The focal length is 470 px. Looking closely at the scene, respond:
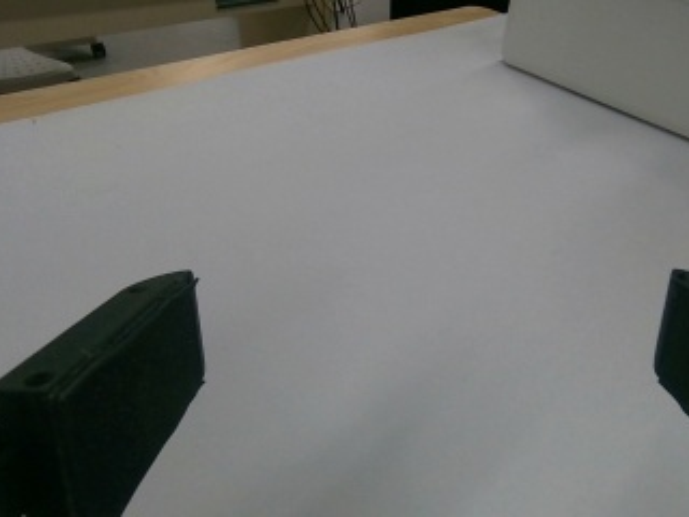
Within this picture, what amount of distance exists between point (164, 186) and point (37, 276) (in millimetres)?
82

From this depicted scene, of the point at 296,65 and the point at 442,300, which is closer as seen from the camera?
the point at 442,300

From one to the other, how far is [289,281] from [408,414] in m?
0.08

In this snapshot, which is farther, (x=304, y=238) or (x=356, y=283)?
(x=304, y=238)

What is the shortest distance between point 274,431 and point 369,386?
3.9cm

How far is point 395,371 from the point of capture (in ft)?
0.61

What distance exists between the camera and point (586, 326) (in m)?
0.21

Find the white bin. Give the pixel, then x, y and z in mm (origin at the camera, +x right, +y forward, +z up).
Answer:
(677,74), at (248, 328, 138)

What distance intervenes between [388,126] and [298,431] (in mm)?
239

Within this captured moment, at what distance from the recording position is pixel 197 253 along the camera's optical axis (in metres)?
0.23

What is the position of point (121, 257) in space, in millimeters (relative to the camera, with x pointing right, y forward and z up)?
(-106, 229, 0)

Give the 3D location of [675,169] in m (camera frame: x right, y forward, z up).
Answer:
(0.235, 0.314, 0.064)

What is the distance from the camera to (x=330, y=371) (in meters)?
0.18

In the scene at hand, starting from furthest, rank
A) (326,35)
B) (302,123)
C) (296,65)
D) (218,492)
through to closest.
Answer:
1. (326,35)
2. (296,65)
3. (302,123)
4. (218,492)

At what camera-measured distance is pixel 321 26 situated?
5.033 feet

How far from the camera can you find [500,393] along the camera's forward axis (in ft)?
0.59

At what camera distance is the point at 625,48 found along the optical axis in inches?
13.68

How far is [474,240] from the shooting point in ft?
0.81
